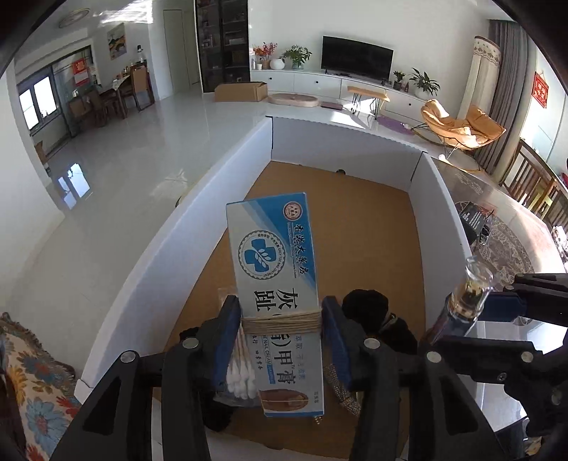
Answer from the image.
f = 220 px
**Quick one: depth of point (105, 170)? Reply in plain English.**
The camera is 156.5 cm from point (105, 170).

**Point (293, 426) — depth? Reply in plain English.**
The camera is 15.9 cm from point (293, 426).

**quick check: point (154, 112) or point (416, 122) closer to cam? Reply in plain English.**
Point (416, 122).

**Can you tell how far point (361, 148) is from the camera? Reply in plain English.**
32.6 cm, roughly.

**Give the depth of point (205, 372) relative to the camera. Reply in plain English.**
Roughly 6.7 cm from the viewpoint.

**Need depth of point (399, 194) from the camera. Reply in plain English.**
Somewhere near 36.2 cm.

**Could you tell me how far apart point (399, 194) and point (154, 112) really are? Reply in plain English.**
Just about 362.6 cm.

